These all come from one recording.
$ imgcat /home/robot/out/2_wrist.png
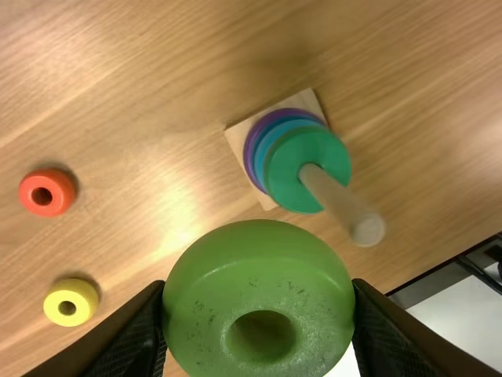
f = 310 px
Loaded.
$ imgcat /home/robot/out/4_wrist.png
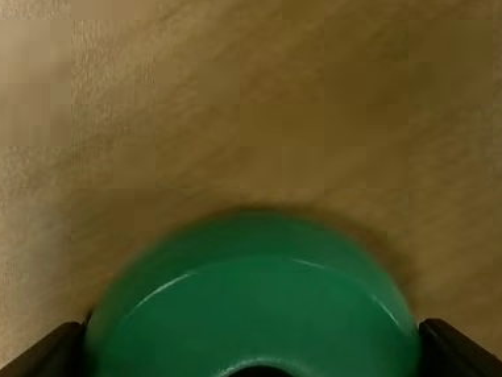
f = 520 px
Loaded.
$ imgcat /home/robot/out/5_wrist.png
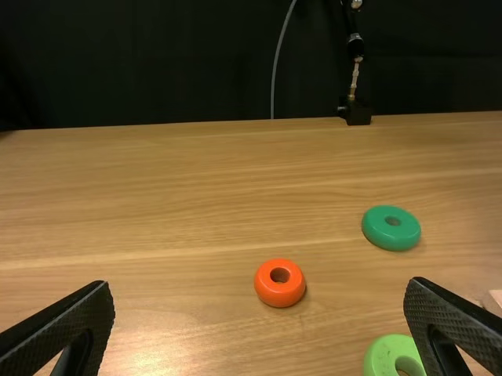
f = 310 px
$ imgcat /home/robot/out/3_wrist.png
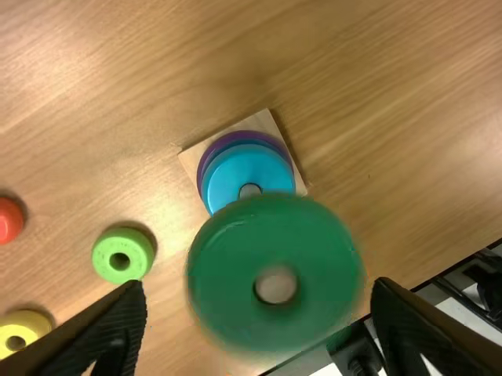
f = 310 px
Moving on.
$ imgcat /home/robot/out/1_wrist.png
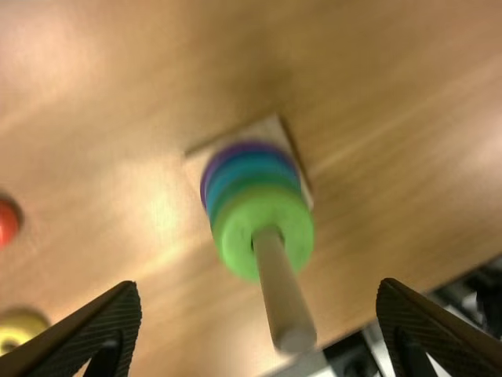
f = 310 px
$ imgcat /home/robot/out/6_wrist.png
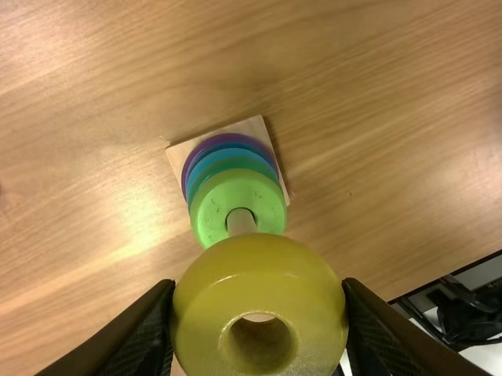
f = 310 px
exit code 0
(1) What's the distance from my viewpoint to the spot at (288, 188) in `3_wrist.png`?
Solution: about 204 millimetres
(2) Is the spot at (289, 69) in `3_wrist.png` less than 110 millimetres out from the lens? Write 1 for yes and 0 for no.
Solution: 0
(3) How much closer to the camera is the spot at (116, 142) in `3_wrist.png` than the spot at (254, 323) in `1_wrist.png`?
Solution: 56 millimetres
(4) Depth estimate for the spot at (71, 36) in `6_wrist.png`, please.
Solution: about 233 millimetres
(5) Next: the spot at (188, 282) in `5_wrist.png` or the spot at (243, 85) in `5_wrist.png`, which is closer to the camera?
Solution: the spot at (188, 282) in `5_wrist.png`
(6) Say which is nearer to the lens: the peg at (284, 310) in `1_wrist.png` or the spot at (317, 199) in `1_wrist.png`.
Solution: the peg at (284, 310) in `1_wrist.png`
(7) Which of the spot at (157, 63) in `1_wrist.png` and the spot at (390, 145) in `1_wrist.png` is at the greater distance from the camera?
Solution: the spot at (390, 145) in `1_wrist.png`
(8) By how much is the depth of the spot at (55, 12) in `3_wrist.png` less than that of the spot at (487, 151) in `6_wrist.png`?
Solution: 78 millimetres
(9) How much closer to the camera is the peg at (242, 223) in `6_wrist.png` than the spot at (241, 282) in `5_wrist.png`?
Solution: 129 millimetres
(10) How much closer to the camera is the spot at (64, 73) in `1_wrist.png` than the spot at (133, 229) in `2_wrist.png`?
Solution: 73 millimetres
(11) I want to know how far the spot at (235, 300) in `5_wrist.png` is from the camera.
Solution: about 260 millimetres
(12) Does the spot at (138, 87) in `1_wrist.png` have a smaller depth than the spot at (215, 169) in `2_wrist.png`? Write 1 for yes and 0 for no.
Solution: 1
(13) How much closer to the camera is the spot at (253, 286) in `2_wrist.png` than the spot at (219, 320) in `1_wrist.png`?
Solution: 232 millimetres
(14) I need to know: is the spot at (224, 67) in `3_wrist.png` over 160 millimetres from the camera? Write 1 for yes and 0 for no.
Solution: 1
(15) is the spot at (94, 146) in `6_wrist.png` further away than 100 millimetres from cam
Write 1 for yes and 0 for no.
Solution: 1
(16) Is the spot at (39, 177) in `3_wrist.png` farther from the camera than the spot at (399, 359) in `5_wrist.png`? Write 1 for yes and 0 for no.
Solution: 1
